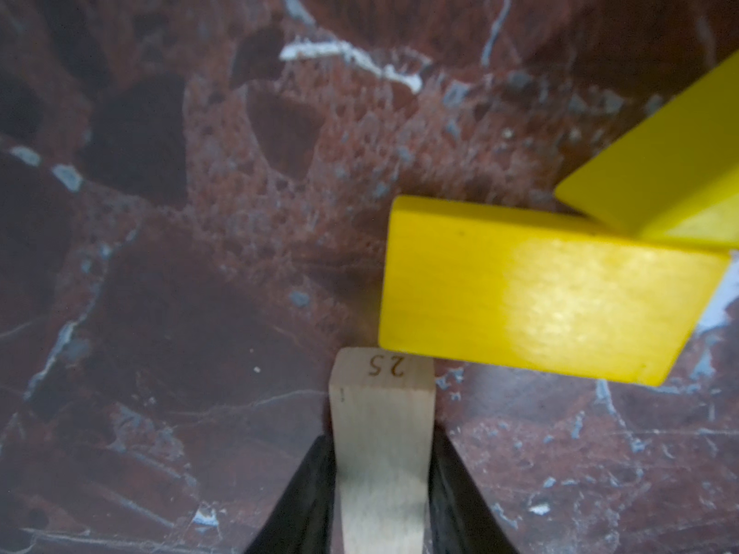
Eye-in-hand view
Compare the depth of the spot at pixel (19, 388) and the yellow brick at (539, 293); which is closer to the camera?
The yellow brick at (539, 293).
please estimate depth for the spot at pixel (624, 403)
About 8 centimeters.
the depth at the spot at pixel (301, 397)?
About 9 centimeters.
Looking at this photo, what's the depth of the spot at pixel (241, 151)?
About 7 centimeters.
